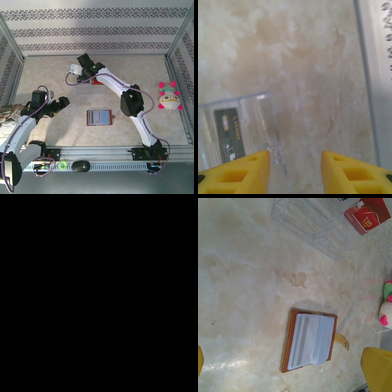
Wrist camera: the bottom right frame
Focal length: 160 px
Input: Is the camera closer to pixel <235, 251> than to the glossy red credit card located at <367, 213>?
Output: Yes.
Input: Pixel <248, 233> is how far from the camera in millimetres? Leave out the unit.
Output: 194
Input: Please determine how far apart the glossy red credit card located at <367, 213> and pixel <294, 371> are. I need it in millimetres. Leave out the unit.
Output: 304
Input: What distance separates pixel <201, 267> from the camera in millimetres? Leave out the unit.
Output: 157
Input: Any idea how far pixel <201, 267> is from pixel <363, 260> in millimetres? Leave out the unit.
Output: 444
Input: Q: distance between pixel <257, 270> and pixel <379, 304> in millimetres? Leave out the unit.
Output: 572
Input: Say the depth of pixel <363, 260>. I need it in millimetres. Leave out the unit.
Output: 481
